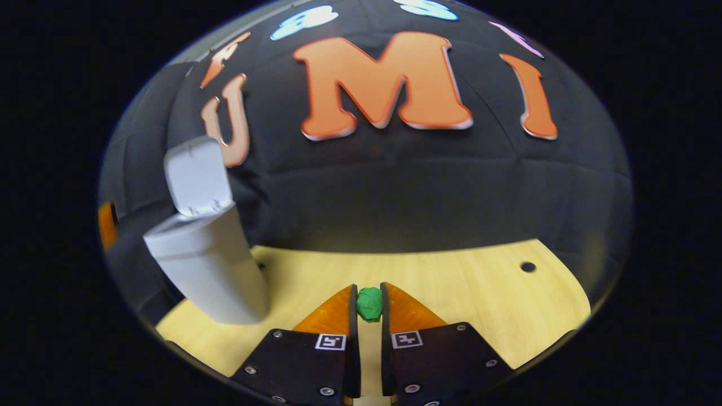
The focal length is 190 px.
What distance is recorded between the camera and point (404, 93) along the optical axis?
1.044 ft

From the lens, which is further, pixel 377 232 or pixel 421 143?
pixel 377 232

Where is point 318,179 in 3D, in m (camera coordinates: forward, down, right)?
(0.452, -0.086, -0.111)

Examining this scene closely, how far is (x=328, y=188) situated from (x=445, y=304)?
43.1 cm

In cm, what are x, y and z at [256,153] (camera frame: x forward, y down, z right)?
(41.6, -17.3, -29.0)

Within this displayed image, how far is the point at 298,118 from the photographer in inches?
14.79

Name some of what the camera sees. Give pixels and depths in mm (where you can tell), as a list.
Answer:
- garbage bin (211, 270)
- desk (479, 293): 308 mm
- crumpled paper (369, 303)

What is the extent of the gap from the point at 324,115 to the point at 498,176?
48.3 cm

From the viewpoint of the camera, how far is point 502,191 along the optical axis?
1.285 feet

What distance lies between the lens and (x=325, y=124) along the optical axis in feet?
1.247

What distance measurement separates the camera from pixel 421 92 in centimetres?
31.1

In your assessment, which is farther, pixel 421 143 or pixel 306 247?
pixel 306 247

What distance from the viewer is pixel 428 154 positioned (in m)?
0.387

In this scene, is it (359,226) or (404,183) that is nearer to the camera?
(404,183)

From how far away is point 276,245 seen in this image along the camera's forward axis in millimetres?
606

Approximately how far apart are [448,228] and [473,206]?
0.337 ft

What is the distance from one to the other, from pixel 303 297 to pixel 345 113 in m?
0.515

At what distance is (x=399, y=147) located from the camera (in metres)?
0.388
